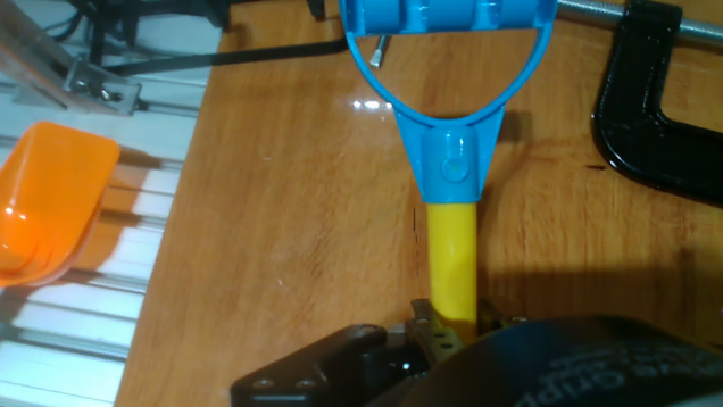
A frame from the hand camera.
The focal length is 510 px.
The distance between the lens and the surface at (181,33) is 0.413 meters.
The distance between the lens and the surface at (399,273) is 0.340 meters.
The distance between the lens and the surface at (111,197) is 0.375 meters.
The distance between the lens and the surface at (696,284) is 0.324 meters.
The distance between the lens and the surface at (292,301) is 0.340 meters.
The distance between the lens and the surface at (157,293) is 0.349 meters.
